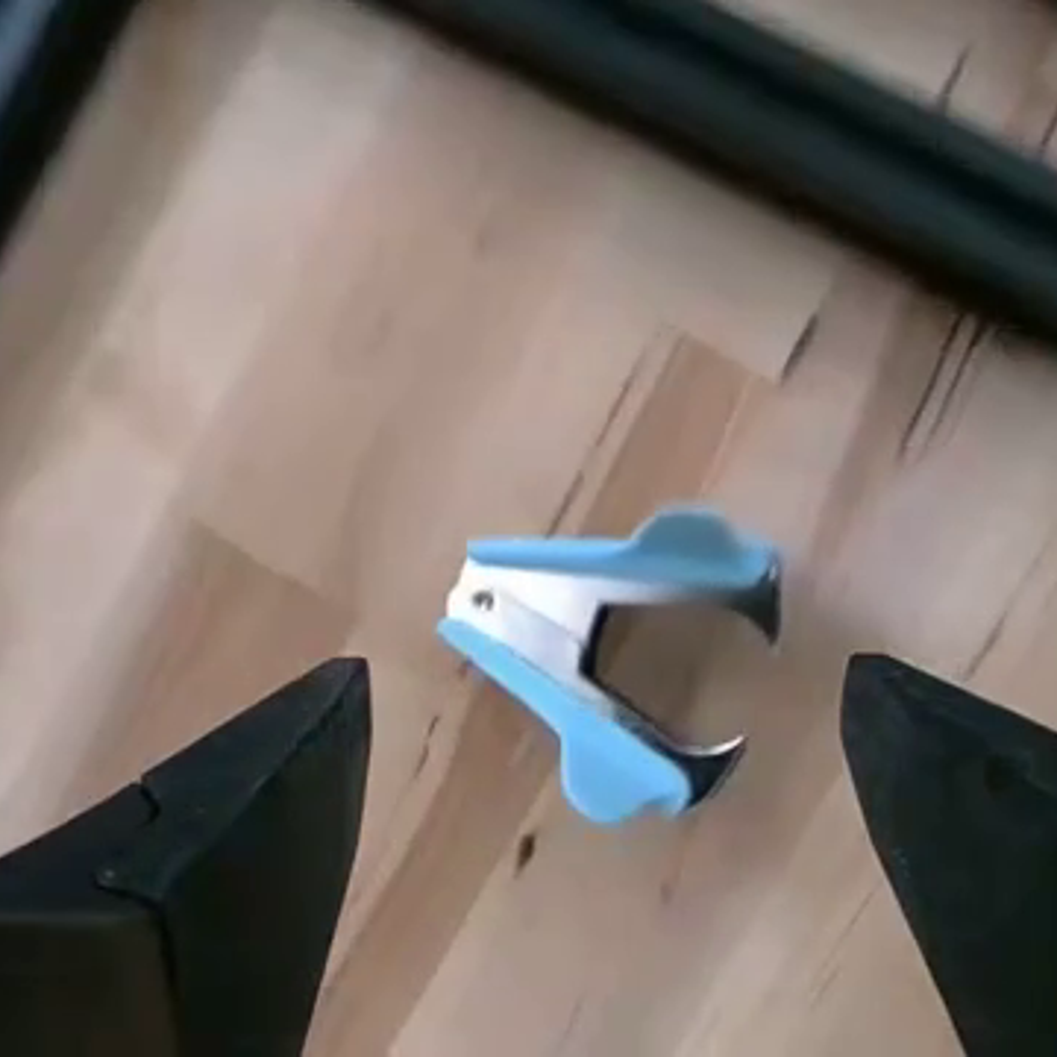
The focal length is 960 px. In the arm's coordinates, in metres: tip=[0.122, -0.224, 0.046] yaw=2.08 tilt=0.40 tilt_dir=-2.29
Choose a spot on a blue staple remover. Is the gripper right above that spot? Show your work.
Blue staple remover: at (609, 700)
Where the gripper would land: (645, 638)
Error right in the picture ≈ -0.005 m
Error up in the picture ≈ -0.007 m
Picture right, in the arm's axes = (cos(yaw), sin(yaw)) = (cos(2.08), sin(2.08)) = (-0.487, 0.873)
Picture up, in the arm's axes = (-sin(yaw), cos(yaw)) = (-0.873, -0.487)
Move = error right * picture right + error up * picture up = -0.005 * (-0.487, 0.873) + (-0.007) * (-0.873, -0.487) = (0.009, -0.001) m
New position = tip + move = (0.122, -0.224) + (0.009, -0.001) = (0.131, -0.225) m
Length of the move = sqrt(0.009^2 + (-0.001)^2) = 0.009 m
Lined up (within 0.02 m)? 0.009 < 0.02, so yes
